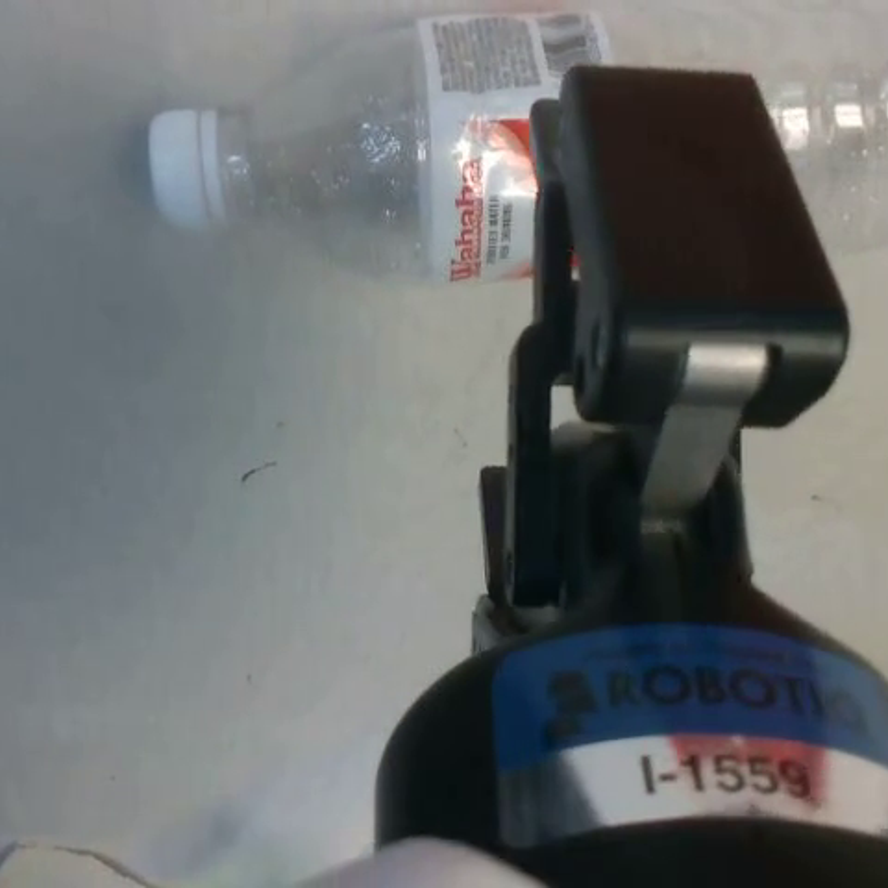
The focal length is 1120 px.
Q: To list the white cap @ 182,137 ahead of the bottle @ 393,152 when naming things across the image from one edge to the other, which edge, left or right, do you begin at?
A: left
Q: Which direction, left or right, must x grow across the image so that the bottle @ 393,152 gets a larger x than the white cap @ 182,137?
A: right
